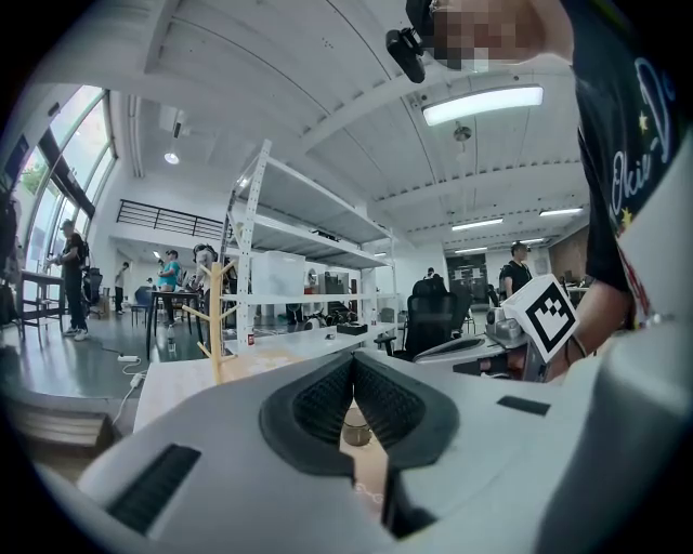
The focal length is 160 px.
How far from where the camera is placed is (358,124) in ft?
4.805

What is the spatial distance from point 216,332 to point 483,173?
11.148 ft

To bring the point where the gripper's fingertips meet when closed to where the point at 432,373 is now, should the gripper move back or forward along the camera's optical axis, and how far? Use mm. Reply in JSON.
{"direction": "back", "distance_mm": 41}

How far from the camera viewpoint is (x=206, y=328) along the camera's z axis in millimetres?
1552

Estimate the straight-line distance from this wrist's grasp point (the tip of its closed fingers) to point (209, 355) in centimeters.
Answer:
37.4

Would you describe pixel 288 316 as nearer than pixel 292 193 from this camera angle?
No

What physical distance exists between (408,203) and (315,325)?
8.671ft

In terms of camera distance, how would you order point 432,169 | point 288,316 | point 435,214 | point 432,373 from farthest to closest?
point 288,316, point 435,214, point 432,169, point 432,373

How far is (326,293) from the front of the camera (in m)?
1.327

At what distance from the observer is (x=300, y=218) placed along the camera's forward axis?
1653mm

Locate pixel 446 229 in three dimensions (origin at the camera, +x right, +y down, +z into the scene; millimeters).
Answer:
(2609, -1142, 3970)

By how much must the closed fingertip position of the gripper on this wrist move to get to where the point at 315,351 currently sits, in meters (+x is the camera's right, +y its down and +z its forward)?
(-0.235, 0.470, 0.895)

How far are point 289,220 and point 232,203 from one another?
592 millimetres

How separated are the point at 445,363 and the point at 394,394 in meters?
0.127

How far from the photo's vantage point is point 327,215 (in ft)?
5.308

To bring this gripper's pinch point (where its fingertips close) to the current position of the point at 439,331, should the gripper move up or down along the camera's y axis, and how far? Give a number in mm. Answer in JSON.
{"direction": "down", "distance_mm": 441}

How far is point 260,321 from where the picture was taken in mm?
3868

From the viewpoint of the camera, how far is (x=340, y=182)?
2.234m

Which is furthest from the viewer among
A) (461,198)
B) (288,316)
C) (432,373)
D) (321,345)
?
(288,316)

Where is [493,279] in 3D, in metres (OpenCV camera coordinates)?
(4.457, 0.239, 4.126)

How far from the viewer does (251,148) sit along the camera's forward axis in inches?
120.58

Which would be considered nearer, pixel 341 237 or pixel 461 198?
pixel 341 237

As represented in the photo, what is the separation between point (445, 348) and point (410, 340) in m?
1.378

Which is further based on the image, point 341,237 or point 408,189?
point 408,189

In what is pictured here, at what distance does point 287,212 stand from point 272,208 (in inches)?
6.20

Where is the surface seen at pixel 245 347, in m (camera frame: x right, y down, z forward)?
(-0.493, 0.358, 0.652)

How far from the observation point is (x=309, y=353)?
3.154 feet
